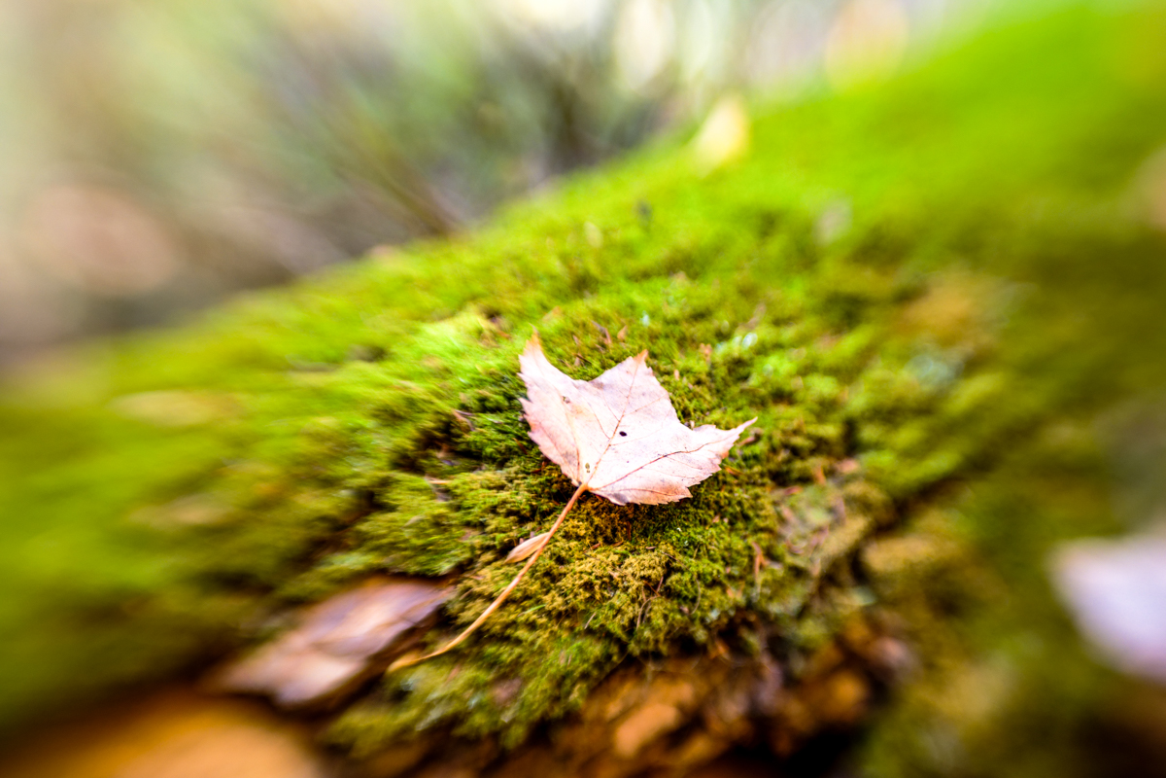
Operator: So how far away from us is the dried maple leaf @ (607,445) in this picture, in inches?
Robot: 4.6 in
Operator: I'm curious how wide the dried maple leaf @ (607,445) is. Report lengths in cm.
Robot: 4.5 cm
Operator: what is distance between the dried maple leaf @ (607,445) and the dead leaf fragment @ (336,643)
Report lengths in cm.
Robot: 6.7 cm
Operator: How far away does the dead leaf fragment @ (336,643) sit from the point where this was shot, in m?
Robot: 0.104 m
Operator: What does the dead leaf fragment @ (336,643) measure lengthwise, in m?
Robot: 0.047 m
